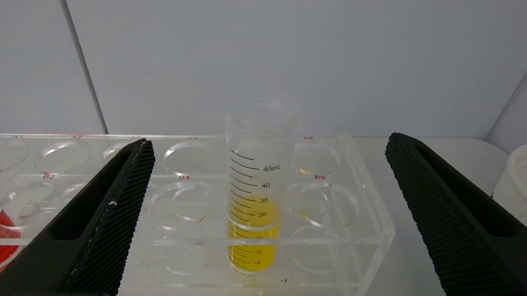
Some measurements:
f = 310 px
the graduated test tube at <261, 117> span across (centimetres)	2.6
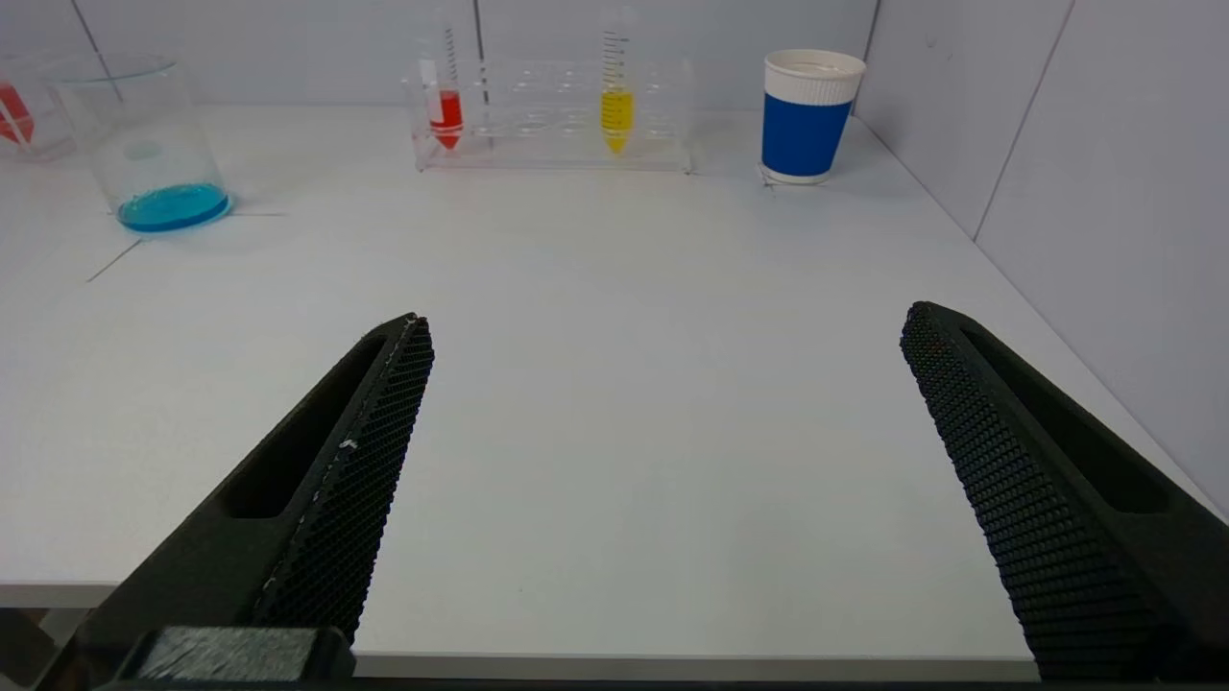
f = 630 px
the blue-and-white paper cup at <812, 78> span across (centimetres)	6.4
